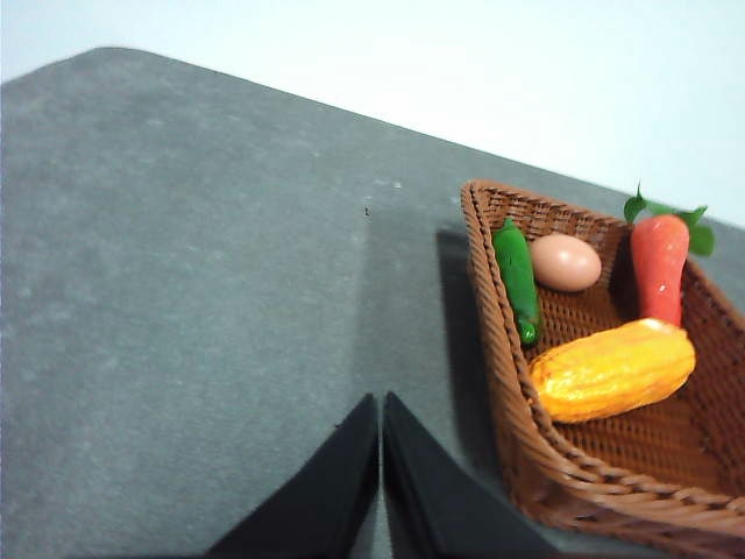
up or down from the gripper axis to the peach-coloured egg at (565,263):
down
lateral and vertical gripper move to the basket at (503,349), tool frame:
right 58 mm / down 49 mm
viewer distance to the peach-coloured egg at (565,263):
409 mm
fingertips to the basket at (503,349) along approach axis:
121 mm
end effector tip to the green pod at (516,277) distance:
266 mm
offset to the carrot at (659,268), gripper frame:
right 207 mm / down 60 mm / forward 271 mm
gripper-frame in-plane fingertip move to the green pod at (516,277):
right 93 mm / down 57 mm
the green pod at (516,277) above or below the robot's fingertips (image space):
above
